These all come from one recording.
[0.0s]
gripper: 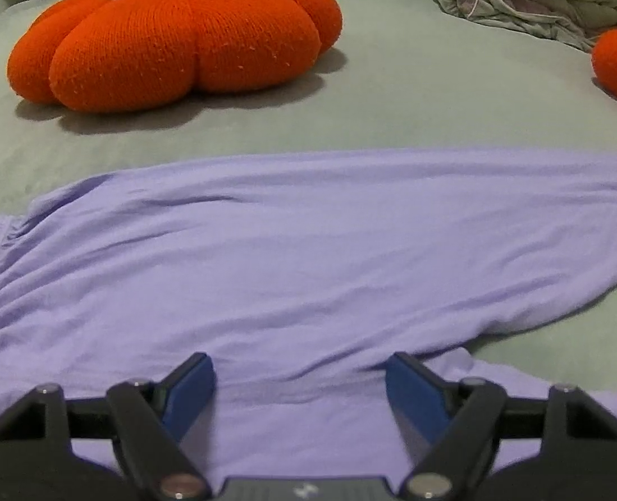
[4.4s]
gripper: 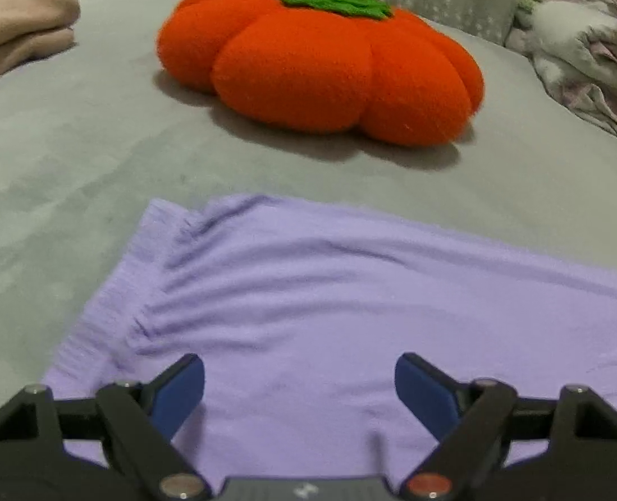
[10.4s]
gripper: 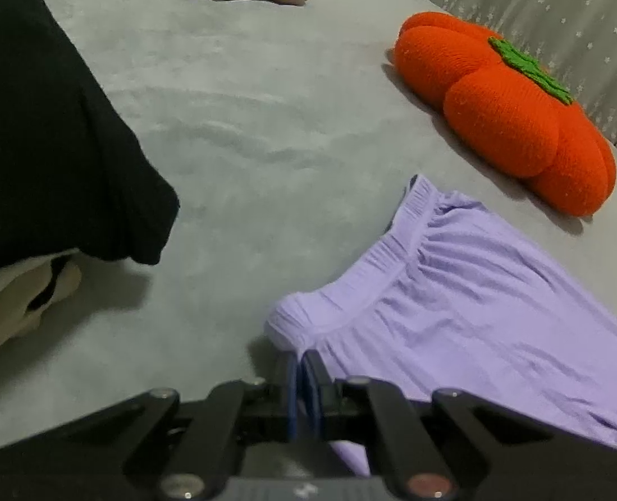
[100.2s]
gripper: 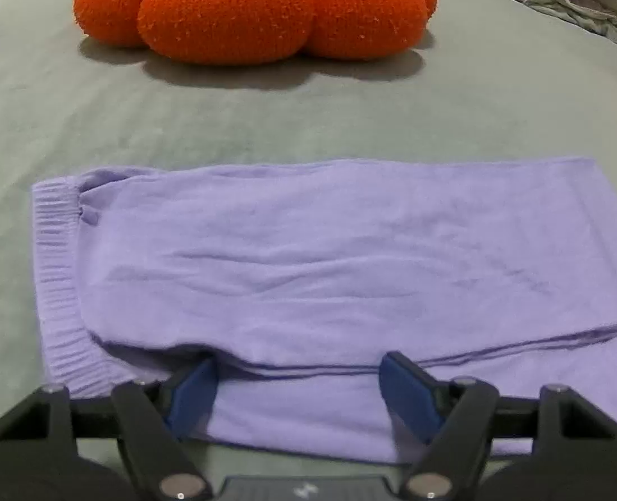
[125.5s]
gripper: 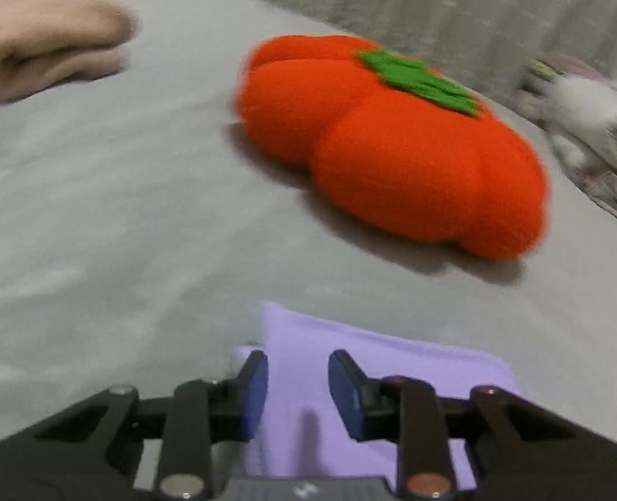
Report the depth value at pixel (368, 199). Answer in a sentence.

Pixel (368, 199) sits about 31.8 cm away.

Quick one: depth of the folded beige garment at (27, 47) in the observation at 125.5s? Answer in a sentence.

Its depth is about 31.3 cm.

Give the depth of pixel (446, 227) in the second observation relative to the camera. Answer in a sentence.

I'd say 31.6 cm.

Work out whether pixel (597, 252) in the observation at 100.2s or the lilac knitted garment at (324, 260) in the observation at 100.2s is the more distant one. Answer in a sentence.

I think pixel (597, 252) in the observation at 100.2s.

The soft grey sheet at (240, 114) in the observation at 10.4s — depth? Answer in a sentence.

Its depth is about 30.3 cm.

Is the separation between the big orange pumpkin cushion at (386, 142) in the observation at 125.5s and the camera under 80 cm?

yes

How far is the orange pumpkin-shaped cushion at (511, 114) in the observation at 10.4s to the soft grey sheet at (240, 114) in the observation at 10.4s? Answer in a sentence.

That's roughly 28.3 cm.

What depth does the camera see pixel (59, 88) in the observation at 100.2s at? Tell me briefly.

About 28.2 cm from the camera.

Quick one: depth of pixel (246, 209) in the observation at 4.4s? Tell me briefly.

Roughly 26.9 cm.

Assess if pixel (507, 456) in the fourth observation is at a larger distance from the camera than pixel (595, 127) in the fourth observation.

no

